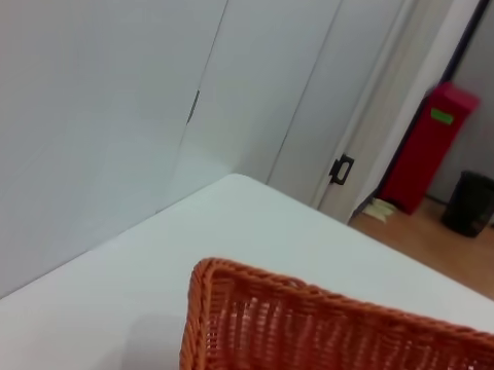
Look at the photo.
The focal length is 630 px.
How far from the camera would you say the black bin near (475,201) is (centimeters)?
~330.9 cm
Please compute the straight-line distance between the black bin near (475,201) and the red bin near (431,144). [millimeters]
~395 mm
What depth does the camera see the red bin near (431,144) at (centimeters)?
~325.4 cm
